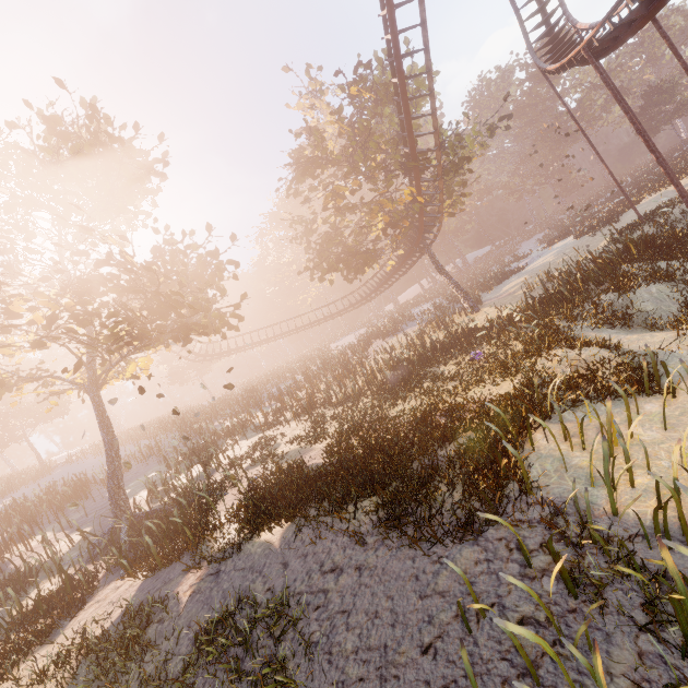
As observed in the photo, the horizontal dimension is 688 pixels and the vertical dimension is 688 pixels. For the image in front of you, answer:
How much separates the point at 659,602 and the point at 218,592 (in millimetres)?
7287

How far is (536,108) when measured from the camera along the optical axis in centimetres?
6222

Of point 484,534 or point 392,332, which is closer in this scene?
point 484,534

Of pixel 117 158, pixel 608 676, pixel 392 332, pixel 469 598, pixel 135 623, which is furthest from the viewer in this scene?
pixel 392 332

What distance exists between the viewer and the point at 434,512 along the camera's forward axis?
6472mm

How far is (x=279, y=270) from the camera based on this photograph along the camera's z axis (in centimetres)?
5752

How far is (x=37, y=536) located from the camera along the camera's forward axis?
1619cm

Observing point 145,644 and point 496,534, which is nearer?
point 496,534

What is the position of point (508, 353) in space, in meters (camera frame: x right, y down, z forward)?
(6.81, 0.38, 14.45)

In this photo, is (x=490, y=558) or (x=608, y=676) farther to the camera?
(x=490, y=558)

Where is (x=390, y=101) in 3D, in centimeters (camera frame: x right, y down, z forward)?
(310, -1619, 2315)

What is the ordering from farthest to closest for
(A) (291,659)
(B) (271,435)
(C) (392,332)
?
(C) (392,332)
(B) (271,435)
(A) (291,659)

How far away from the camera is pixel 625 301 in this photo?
12.1m

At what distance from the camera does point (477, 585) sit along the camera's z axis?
460cm

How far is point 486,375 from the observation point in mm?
13504

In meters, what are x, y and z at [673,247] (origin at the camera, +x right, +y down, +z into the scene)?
(14.24, -4.19, 15.03)

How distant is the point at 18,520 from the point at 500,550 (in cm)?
2511

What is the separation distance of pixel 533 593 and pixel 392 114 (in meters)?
26.1

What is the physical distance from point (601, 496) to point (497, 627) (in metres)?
2.63

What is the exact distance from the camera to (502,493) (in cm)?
611

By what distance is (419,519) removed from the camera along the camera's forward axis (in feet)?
20.2

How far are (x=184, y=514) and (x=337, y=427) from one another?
5.98 metres

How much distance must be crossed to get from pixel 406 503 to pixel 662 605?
4.13 m
